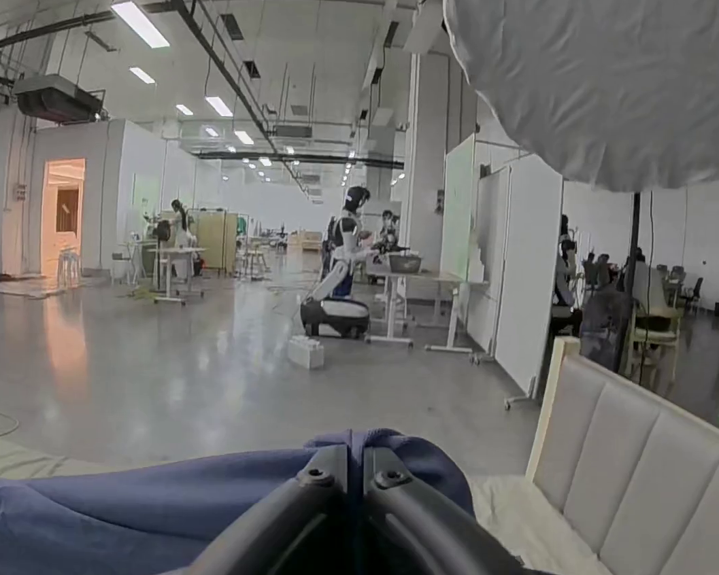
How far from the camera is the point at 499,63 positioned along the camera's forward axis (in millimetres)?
811

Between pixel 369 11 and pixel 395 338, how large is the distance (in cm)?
508.6

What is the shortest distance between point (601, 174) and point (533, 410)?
1.869 metres

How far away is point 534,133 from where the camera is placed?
898mm

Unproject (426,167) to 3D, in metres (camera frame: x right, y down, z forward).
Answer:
(1.011, -1.800, 5.557)

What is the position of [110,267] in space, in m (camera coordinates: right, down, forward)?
(-4.229, -0.341, 5.686)

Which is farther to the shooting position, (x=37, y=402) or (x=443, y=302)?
(x=443, y=302)

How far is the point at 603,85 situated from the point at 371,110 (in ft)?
21.062

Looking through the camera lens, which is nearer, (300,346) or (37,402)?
(37,402)

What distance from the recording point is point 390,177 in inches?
260.07

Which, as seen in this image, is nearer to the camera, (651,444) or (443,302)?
(651,444)

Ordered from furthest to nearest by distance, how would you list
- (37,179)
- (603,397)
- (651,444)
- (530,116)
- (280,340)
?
(37,179)
(280,340)
(530,116)
(603,397)
(651,444)

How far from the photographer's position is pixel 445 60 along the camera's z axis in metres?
5.357

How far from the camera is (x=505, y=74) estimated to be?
824mm

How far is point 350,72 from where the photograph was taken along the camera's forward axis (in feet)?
20.920

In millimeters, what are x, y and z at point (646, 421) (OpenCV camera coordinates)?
(510, 237, 536)

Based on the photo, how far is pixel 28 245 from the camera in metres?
5.266

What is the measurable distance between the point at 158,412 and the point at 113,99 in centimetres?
664.9

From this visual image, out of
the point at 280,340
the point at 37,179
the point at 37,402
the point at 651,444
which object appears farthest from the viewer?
the point at 37,179

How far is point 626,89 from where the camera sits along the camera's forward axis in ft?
2.204

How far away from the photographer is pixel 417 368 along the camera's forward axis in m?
3.029

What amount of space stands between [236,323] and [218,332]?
1.202 feet

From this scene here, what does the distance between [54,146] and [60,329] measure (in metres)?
4.498
